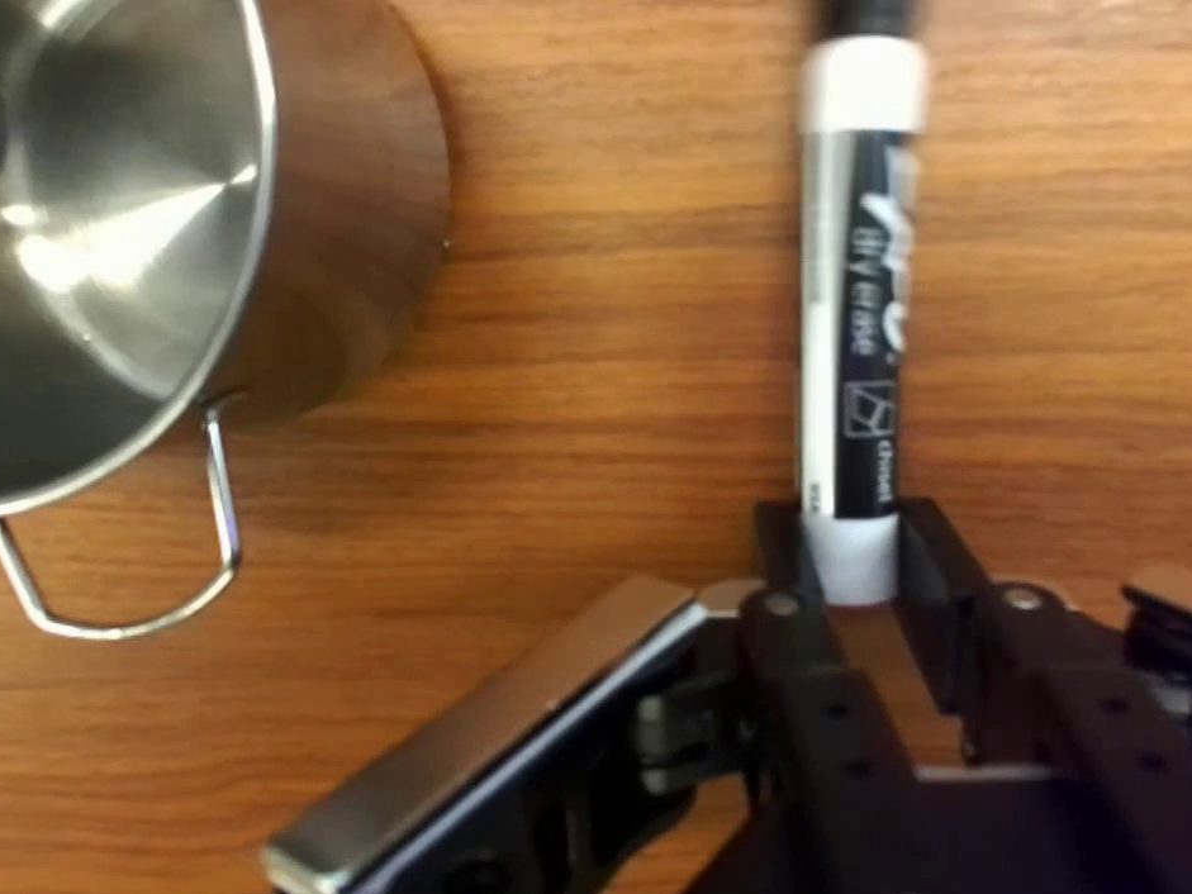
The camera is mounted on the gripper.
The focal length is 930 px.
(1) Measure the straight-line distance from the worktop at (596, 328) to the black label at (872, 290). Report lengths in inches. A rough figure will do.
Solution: roughly 2 in
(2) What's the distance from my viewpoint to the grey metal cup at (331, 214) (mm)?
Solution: roughly 124 mm
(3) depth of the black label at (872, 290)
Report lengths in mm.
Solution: roughly 152 mm
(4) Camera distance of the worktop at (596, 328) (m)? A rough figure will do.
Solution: roughly 0.18 m
